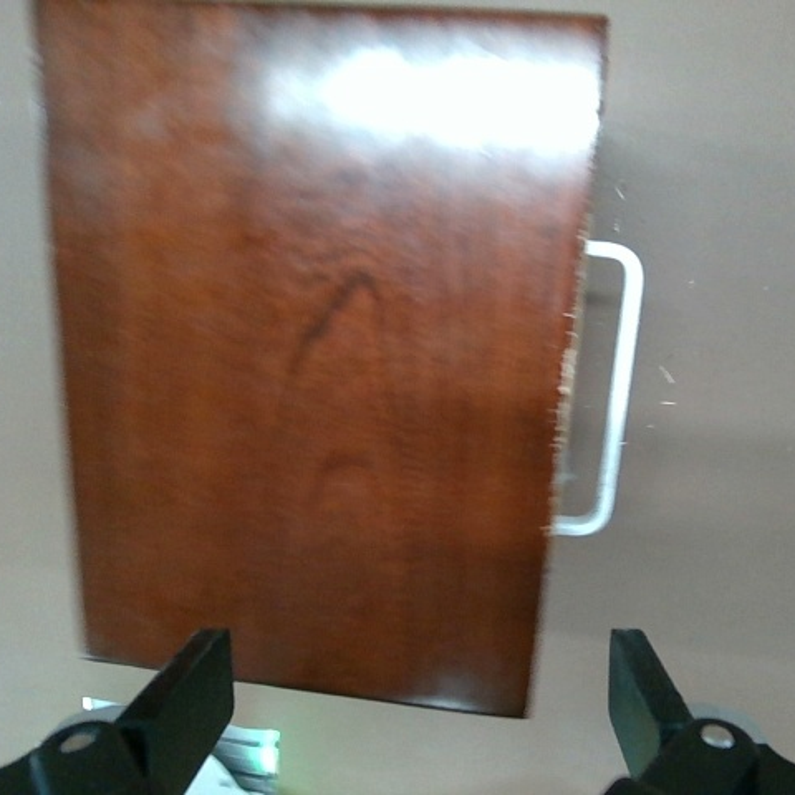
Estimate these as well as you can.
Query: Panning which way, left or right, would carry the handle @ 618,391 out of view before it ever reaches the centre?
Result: left
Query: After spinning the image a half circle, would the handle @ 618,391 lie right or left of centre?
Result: left
